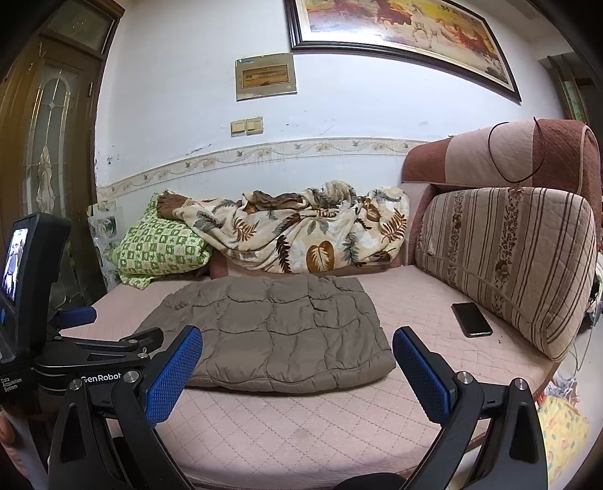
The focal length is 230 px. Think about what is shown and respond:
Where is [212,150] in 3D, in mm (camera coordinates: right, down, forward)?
(-455, -581, 1081)

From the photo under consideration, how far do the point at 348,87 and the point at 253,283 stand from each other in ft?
3.827

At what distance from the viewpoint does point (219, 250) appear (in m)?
0.872

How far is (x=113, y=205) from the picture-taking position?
3.379 ft

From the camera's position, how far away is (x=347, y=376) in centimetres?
33.3

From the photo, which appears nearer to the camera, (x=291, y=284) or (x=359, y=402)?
(x=359, y=402)

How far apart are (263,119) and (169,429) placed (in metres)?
1.285

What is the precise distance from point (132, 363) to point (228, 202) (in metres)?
1.016

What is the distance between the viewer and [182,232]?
0.850m

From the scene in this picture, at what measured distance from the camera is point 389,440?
24.1 cm

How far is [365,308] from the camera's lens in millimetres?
455

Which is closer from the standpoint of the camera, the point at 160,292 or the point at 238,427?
the point at 238,427

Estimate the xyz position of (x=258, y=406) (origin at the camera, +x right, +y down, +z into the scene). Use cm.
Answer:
(-6.5, 24.6, 32.8)

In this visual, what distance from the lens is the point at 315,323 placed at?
43.7 centimetres

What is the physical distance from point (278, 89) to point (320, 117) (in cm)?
28.4

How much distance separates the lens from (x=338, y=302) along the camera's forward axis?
482 mm

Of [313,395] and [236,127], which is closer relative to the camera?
[313,395]
